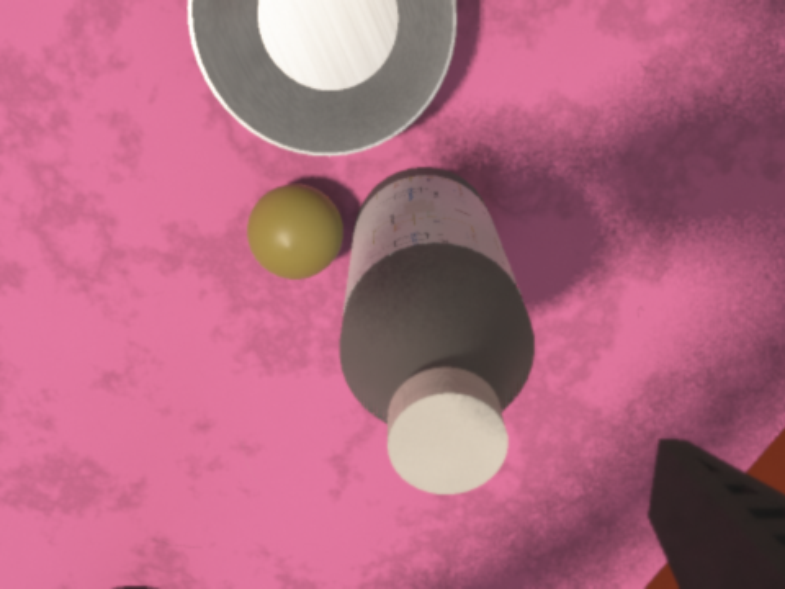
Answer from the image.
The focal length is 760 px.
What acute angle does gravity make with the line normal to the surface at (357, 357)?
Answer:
about 62 degrees
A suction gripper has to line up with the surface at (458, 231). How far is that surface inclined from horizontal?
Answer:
about 90 degrees
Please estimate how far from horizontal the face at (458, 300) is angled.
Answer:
about 62 degrees
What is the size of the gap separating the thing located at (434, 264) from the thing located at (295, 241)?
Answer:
about 0.5 cm
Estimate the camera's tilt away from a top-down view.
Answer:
about 23 degrees
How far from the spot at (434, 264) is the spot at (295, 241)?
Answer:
about 9.2 cm
